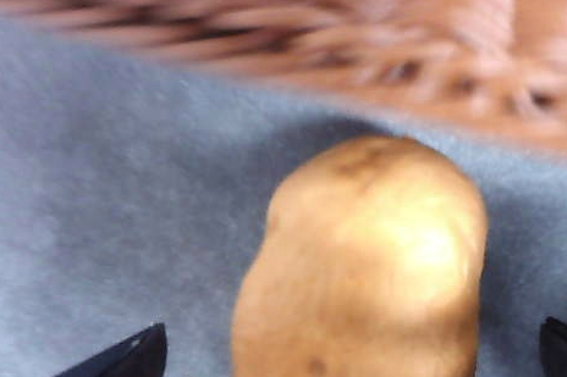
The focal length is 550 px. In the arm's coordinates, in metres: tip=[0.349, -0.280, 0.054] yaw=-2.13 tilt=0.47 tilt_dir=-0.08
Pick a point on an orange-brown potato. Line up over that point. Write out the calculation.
Orange-brown potato: at (363, 314)
Going straight down, the gripper lands at: (354, 339)
Error right in the image ≈ 0.006 m
Error up in the image ≈ 0.008 m
Image right, in the arm's axes = (cos(yaw), sin(yaw)) = (cos(-2.13), sin(-2.13)) = (-0.531, -0.848)
Image up, in the arm's axes = (-sin(yaw), cos(yaw)) = (0.848, -0.531)
Move = error right * image right + error up * image up = 0.006 * (-0.531, -0.848) + 0.008 * (0.848, -0.531) = (0.004, -0.009) m
Goal = tip + move = (0.349, -0.280) + (0.004, -0.009) = (0.353, -0.289) m
Length of the move = sqrt(0.004^2 + (-0.009)^2) = 0.010 m
Lined up before moving (within 0.02 m)? 0.010 < 0.02, so yes
